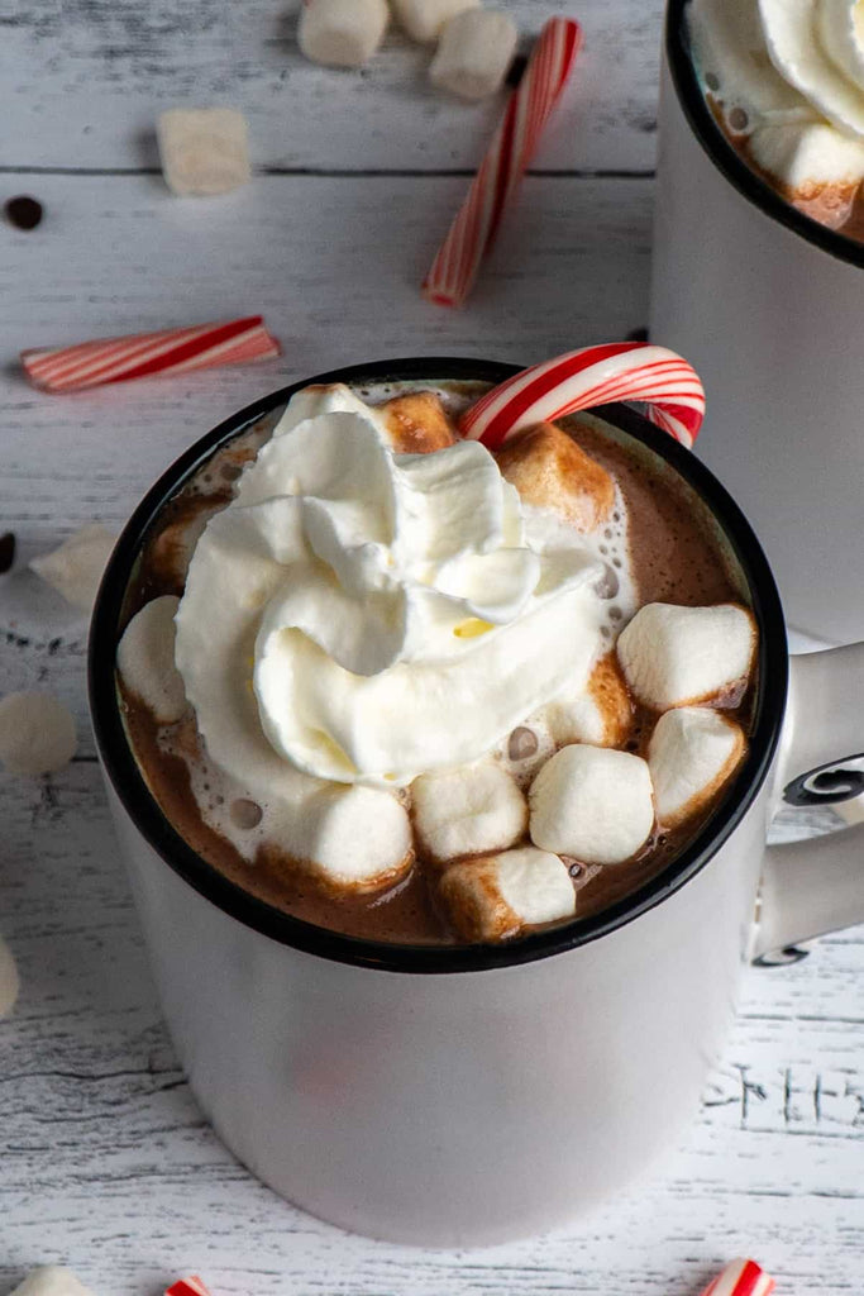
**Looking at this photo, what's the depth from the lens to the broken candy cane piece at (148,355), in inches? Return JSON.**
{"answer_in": 16.7}

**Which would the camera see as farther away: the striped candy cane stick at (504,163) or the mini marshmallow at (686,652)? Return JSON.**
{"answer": "striped candy cane stick"}

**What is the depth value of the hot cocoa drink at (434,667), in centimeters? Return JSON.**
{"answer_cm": 29.8}

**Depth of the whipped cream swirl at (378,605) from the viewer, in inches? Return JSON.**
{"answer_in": 11.6}

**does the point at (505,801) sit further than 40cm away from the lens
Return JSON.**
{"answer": false}

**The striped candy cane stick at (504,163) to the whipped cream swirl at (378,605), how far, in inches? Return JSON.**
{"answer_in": 6.2}

